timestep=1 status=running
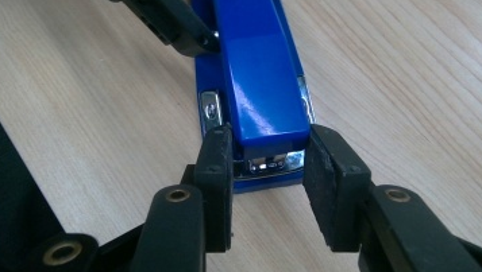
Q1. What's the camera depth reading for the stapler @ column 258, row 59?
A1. 3.8 in

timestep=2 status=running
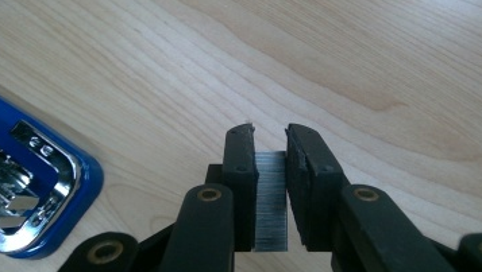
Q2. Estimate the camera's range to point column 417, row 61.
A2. 6.6 in

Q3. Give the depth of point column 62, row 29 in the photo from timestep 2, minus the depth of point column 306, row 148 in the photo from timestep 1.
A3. 3.3 in

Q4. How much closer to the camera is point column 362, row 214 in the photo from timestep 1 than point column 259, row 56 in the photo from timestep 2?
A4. 3.8 in

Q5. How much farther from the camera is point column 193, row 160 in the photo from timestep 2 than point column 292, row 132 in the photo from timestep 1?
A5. 2.7 in

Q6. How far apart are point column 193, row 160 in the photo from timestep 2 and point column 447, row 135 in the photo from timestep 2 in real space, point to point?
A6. 5.5 in

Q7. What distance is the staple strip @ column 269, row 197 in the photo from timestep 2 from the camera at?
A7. 3.8 in

